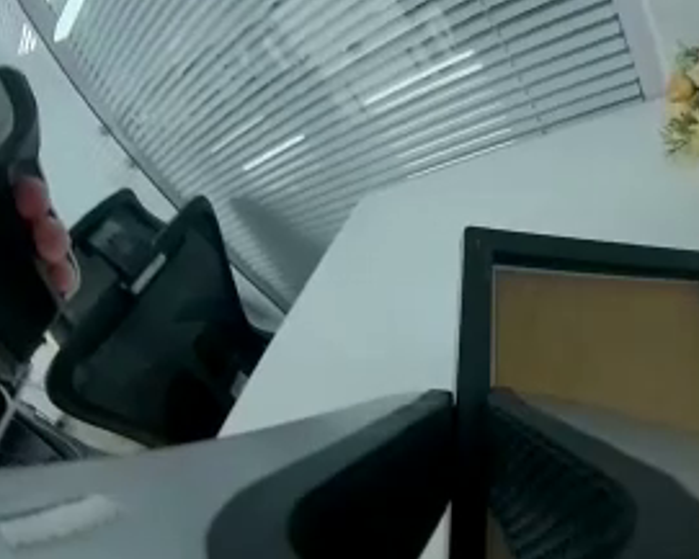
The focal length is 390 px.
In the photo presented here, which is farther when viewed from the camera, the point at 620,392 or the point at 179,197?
the point at 179,197

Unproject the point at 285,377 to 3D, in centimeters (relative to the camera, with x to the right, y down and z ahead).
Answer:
(-7.6, 11.4, 47.5)

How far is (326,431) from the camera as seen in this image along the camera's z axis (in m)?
0.090

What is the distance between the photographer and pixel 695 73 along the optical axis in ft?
0.757

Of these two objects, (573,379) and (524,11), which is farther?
(524,11)

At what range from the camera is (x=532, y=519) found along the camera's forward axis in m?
0.086

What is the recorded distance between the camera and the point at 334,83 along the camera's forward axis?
570mm

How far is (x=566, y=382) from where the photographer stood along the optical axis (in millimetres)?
105

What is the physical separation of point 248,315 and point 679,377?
4.081 feet

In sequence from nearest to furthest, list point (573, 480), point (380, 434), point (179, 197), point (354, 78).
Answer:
1. point (573, 480)
2. point (380, 434)
3. point (354, 78)
4. point (179, 197)

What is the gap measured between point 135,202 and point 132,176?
1.044 ft

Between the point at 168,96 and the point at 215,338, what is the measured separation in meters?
0.547

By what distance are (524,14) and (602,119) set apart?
17.0 centimetres

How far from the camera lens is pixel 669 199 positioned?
25.1cm

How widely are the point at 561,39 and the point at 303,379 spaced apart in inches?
20.13

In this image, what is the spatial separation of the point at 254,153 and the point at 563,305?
29.79 inches

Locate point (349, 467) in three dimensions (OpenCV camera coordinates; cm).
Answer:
(-0.1, 3.6, 7.6)

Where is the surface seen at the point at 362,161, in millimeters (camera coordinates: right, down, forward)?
(17, -205, 667)

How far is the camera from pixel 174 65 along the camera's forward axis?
68.6 cm

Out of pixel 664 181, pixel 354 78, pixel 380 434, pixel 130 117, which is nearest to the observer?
pixel 380 434

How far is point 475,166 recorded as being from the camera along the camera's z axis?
508 millimetres

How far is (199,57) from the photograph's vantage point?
64.5 centimetres

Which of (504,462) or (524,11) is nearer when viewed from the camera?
(504,462)
